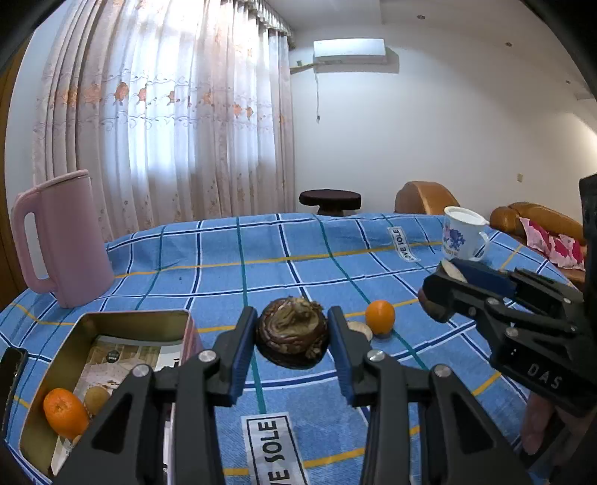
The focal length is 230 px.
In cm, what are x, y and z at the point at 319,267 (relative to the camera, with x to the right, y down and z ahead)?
(4.5, 2.0, 37.5)

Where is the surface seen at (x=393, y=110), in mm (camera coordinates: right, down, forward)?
(1100, -1562, 1932)

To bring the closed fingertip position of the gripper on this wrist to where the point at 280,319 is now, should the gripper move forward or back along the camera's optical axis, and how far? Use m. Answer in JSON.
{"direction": "back", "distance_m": 0.025}

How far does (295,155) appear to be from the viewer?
2470 mm

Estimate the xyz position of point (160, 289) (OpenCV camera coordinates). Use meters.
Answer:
(-0.206, 0.054, 0.313)

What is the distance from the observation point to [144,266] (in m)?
0.37

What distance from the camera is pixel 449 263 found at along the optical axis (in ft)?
0.43

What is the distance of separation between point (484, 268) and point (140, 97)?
1338 mm

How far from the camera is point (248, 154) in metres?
1.70

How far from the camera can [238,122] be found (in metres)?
1.50

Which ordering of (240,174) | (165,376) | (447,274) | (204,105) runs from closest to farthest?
(165,376) → (447,274) → (204,105) → (240,174)

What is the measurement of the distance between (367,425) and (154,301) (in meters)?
0.30

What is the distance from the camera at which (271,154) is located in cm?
201.5

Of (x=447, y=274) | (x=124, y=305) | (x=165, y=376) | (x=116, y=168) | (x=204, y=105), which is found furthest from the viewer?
(x=204, y=105)

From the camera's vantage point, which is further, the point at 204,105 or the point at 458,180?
the point at 458,180

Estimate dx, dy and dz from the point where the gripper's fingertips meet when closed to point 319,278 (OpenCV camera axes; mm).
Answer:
(42, 0, 212)

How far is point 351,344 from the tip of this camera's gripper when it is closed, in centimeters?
5.1

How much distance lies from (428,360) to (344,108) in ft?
8.62

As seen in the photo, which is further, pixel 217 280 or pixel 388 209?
pixel 388 209

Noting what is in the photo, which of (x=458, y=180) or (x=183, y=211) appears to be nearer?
(x=183, y=211)

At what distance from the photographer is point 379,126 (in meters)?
2.07

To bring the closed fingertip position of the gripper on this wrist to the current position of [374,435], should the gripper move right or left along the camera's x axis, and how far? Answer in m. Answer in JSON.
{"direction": "right", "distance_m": 0.023}

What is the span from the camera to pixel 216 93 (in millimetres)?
1170

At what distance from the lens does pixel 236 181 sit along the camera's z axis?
1.60 metres

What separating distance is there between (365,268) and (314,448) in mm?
297

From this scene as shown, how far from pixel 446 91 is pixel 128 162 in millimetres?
2946

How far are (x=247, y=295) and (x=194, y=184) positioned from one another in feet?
4.01
